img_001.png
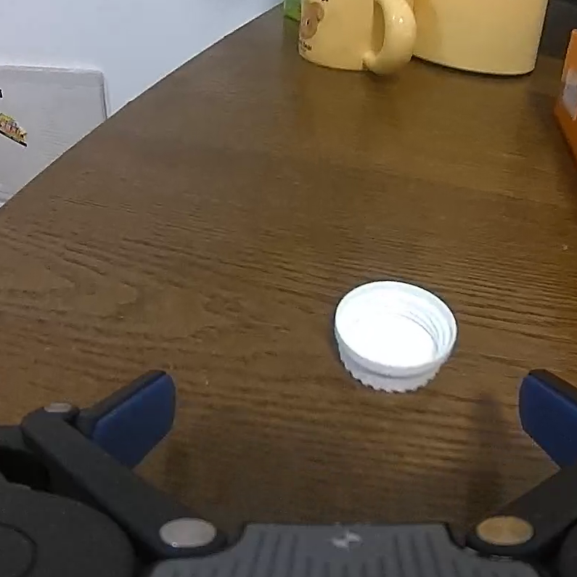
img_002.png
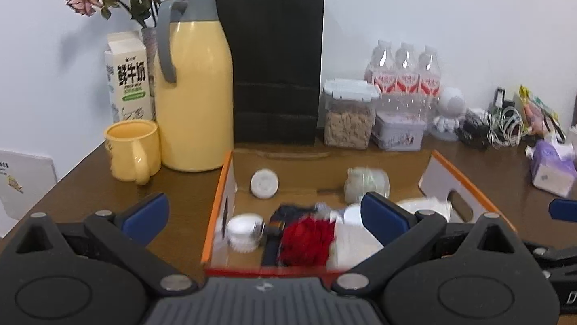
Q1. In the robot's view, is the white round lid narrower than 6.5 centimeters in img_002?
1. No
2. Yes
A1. 2

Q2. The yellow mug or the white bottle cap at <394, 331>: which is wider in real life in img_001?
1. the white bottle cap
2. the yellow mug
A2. 2

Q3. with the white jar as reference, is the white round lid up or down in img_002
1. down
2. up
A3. 2

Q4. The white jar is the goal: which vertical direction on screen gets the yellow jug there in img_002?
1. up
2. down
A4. 2

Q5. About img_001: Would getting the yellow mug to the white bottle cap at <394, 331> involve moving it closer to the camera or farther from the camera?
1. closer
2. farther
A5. 1

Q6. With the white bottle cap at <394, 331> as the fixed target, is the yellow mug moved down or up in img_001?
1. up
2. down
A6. 2

